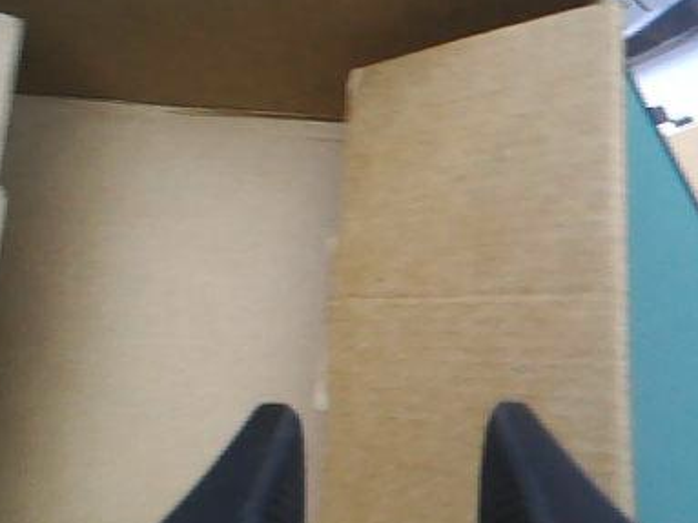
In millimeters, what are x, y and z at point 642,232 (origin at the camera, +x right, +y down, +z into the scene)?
(113, -11, 344)

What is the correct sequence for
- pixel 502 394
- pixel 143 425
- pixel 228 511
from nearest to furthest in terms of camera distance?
1. pixel 228 511
2. pixel 502 394
3. pixel 143 425

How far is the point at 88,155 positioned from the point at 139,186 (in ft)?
0.08

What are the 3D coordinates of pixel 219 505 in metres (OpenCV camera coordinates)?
(-0.013, 0.024, 0.092)

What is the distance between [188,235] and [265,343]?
0.172 feet

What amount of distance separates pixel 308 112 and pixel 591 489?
0.27 m

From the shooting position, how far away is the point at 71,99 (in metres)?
0.37

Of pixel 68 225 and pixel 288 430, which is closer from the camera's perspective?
pixel 288 430

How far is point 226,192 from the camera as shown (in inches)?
13.82

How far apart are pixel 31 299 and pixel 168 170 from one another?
0.07 metres

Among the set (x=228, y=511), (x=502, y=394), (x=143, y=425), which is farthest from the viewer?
(x=143, y=425)

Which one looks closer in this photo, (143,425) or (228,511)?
(228,511)

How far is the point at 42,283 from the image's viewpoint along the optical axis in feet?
1.14

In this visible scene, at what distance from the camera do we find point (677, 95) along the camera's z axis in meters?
0.68

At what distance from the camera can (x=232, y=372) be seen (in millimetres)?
331

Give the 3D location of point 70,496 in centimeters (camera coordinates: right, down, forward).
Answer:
(-9.8, 8.2, 32.5)

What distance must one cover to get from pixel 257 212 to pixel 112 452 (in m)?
0.10

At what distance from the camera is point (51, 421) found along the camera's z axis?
33.3 cm

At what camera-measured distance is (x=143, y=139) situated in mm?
360

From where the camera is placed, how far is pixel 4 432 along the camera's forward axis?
0.33 metres

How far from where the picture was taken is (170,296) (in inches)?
13.45

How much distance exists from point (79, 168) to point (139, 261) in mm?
47
